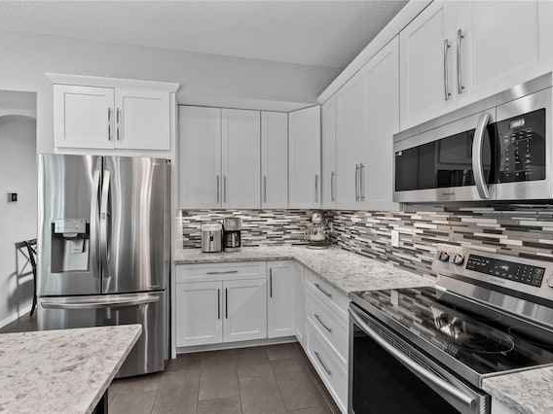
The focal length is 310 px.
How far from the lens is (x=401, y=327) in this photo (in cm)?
122

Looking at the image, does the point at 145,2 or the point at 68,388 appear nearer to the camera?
the point at 68,388

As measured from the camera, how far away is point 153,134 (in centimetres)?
263

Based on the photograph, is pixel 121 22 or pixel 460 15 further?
pixel 121 22

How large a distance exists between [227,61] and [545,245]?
8.96 ft

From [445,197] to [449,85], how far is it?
515 millimetres

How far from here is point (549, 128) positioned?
0.98 m

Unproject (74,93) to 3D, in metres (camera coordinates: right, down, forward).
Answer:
(-1.66, -0.93, 2.49)

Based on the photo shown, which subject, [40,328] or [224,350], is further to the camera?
[224,350]

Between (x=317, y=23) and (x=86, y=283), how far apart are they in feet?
8.67

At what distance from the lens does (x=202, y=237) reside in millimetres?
3006

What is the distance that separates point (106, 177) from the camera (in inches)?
90.5

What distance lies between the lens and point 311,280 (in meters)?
2.43

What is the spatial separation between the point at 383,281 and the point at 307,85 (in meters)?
2.08

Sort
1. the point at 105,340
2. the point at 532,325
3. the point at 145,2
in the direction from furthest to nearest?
the point at 145,2 > the point at 532,325 > the point at 105,340

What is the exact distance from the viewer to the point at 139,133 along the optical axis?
260 centimetres

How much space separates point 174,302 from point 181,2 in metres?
2.30

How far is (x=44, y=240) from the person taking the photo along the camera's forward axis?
2.21 metres

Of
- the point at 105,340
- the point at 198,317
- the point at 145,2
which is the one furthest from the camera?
the point at 198,317

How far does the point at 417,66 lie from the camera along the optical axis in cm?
165

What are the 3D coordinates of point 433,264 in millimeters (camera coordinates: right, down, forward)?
(875, 323, 1747)

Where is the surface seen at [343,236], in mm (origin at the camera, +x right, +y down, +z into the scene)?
(681, 305, 3187)

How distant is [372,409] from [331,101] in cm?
231
